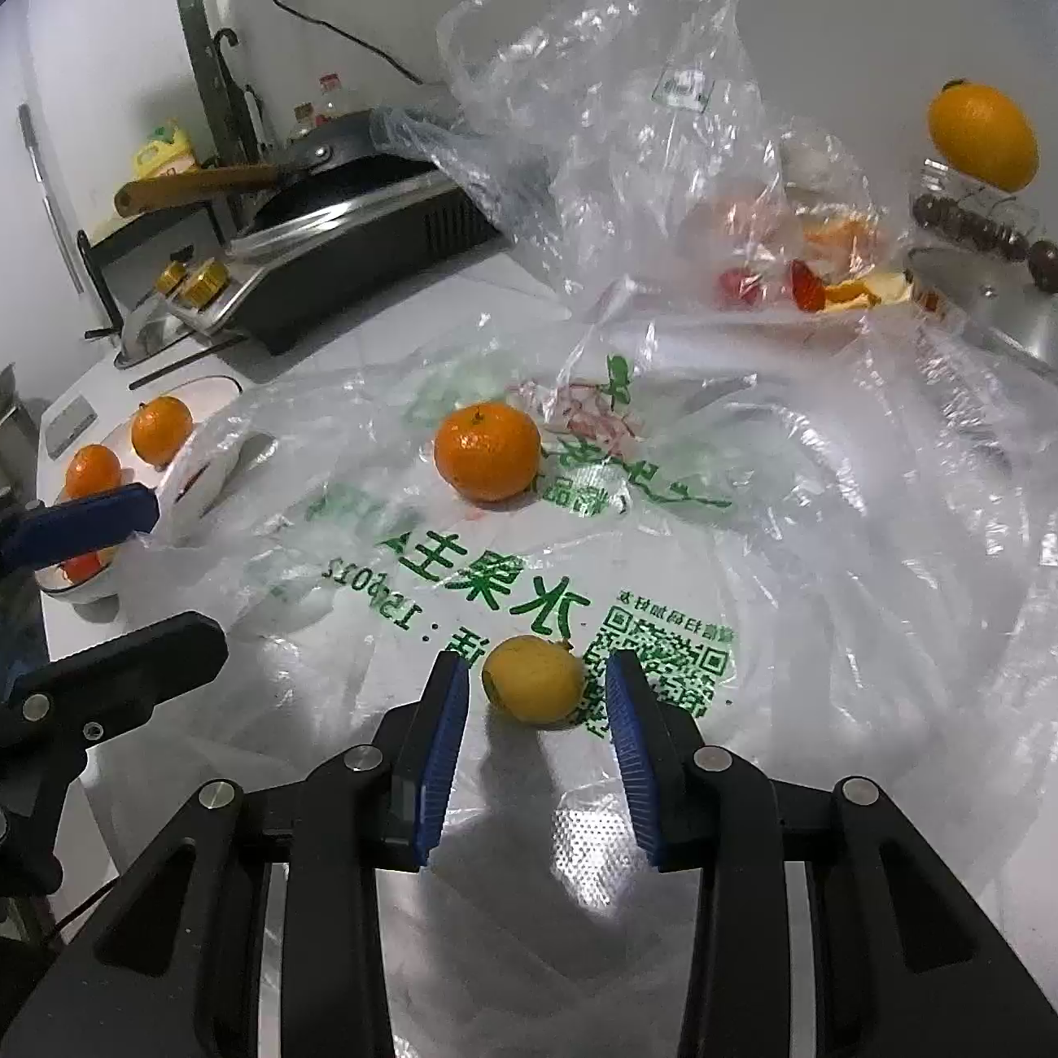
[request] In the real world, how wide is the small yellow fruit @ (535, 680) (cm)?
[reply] I'd put it at 2.9 cm.
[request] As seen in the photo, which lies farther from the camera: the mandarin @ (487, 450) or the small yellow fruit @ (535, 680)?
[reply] The more distant is the mandarin.
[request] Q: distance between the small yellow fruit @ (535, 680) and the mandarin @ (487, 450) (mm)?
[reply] I'd say 87 mm.
